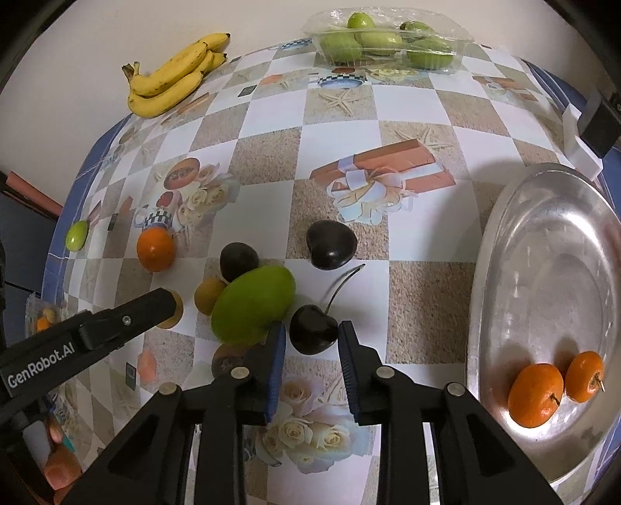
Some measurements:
Picture-wise, does getting the dark cherry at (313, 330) to the dark fruit at (330, 241) require moving it down or up?
=> Up.
Suppose the fingers open to 10 millimetres. Is the dark fruit at (330, 241) too wide to slip between them?
=> Yes.
